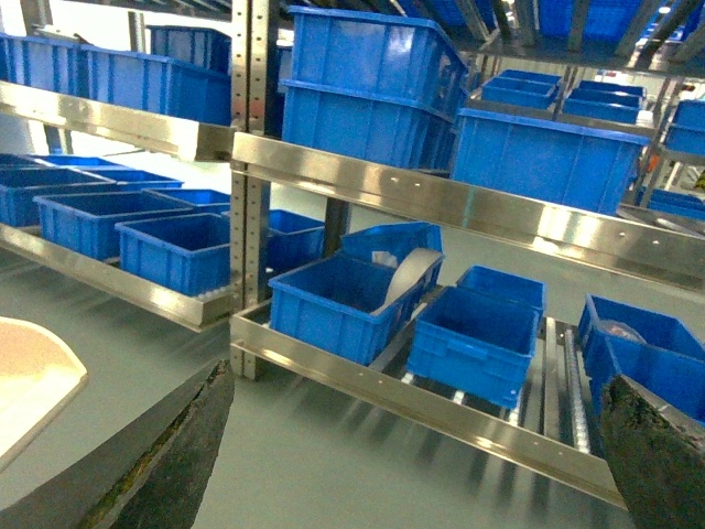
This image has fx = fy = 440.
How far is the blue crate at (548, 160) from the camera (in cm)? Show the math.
Physical span ≈ 33.6 cm
Endpoints: (458, 144), (629, 176)
Apparent span = √((629 − 458)² + (176 − 144)²) = 174 px
Distance from the camera = focal length × physical span / apparent span = 440 × 33.6 / 174 = 85.0 cm
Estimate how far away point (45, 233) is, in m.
1.728
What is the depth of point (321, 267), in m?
1.576
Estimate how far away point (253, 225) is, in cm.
139.0
